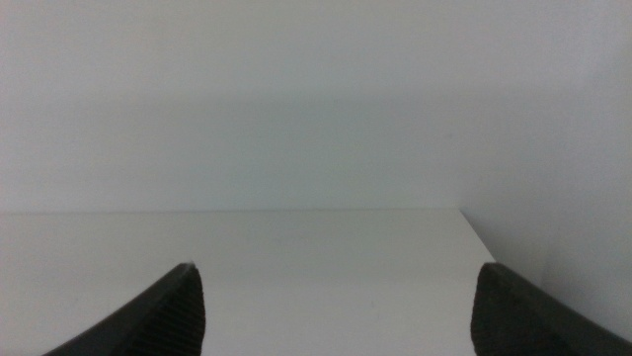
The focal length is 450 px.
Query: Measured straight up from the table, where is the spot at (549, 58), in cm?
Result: 22.0cm
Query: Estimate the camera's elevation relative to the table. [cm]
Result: 28.6cm
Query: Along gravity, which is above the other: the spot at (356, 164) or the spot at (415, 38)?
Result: The spot at (415, 38)
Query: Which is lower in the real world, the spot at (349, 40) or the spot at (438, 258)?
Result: The spot at (438, 258)
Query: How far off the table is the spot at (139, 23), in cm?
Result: 26.9cm
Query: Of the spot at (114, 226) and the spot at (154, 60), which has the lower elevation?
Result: The spot at (114, 226)
